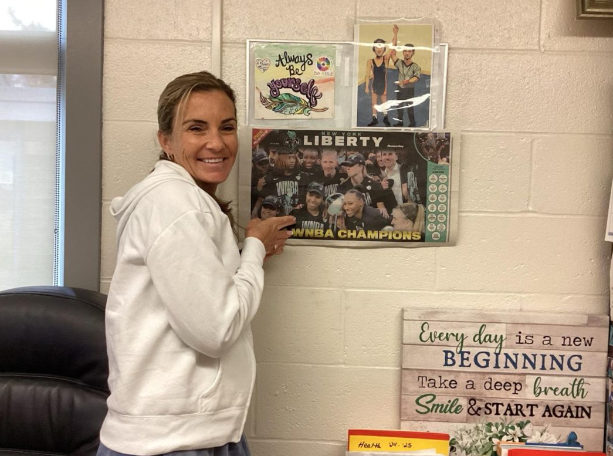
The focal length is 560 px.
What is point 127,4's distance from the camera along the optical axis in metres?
1.53

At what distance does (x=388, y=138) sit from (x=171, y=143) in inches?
23.1

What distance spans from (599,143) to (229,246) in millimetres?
1054

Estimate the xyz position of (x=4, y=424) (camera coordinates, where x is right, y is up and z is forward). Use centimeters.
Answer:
(-69, -45, 128)

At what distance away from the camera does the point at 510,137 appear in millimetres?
1532

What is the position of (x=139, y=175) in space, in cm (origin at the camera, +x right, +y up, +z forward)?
(-46, 14, 156)

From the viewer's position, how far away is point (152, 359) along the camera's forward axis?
3.62 ft

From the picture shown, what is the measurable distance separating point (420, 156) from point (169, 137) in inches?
26.3

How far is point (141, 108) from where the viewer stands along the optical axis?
1544 millimetres

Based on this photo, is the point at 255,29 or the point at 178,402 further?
the point at 255,29

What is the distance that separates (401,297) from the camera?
5.09ft

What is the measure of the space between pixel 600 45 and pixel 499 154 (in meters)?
0.39

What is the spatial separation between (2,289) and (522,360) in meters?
1.50

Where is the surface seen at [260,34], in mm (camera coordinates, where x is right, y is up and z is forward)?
(-126, 526, 1533)

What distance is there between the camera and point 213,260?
106 centimetres

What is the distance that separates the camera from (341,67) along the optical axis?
153cm

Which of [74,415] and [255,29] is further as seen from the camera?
[255,29]

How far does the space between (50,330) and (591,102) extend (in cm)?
149

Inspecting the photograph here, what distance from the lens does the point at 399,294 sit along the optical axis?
1.55 metres

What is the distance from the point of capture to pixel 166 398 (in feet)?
3.53

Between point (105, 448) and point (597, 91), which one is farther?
point (597, 91)
